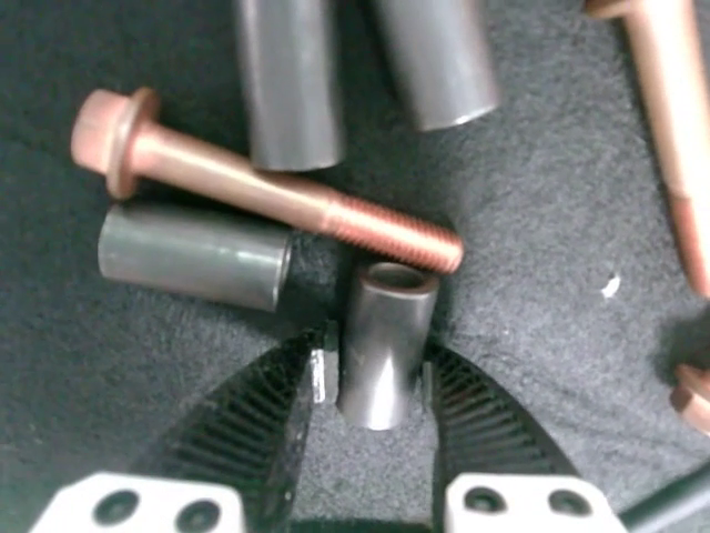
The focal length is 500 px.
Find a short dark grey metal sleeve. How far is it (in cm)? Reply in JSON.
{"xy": [383, 339], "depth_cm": 11.8}
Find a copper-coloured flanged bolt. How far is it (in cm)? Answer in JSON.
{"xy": [256, 183], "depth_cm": 11.8}
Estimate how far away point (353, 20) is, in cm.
11.8
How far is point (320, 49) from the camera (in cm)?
10.4
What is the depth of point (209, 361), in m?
0.15
